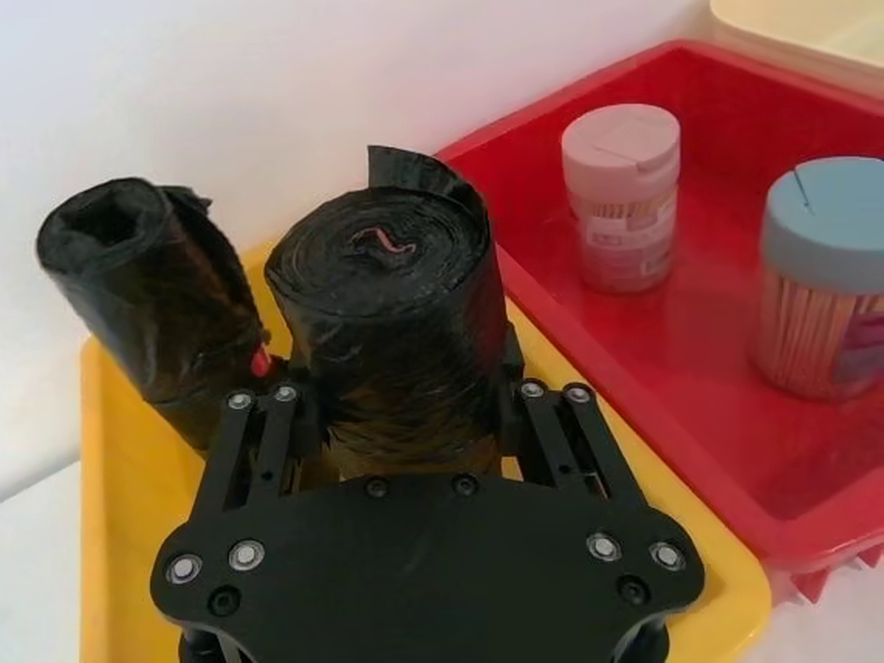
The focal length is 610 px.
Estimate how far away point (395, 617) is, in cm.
9.3
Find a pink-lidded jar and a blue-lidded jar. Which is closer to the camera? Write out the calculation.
Pink-lidded jar: at (620, 199), depth ~ 26.2 cm
Blue-lidded jar: at (822, 299), depth ~ 20.5 cm
Comparison: 20.5 < 26.2
Closer to the camera: blue-lidded jar
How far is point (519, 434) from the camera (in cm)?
15.4
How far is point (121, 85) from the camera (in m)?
0.250
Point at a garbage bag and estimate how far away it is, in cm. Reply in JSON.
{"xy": [389, 309], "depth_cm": 13.1}
